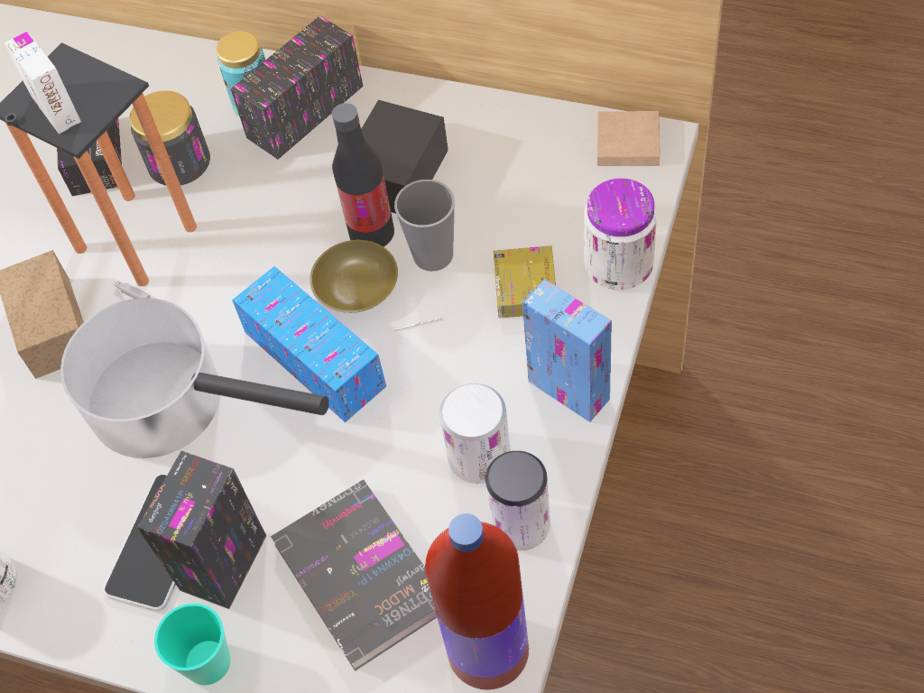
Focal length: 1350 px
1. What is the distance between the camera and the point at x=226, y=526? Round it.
Roughly 1.4 m
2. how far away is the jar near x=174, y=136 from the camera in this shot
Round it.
Roughly 1.8 m
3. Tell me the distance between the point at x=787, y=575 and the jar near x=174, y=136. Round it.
Roughly 1.2 m
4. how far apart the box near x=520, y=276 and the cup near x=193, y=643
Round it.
Roughly 0.6 m
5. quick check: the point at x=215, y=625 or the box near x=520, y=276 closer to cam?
The point at x=215, y=625
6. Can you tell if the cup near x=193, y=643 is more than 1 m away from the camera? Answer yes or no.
Yes
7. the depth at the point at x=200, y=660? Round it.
Roughly 1.5 m
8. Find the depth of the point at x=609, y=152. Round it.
Roughly 1.8 m
